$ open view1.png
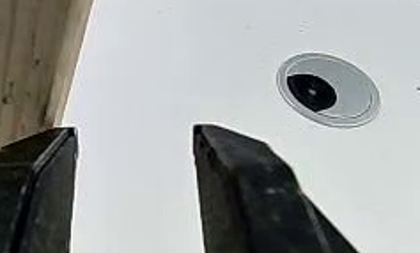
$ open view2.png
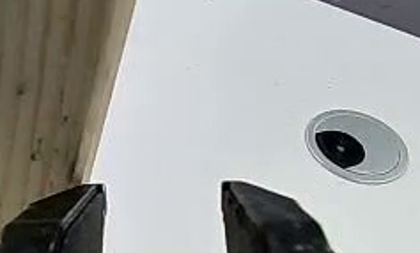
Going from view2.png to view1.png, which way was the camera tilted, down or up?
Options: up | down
down

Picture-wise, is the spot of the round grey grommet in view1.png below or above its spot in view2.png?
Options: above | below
above

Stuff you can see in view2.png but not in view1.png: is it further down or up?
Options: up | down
up

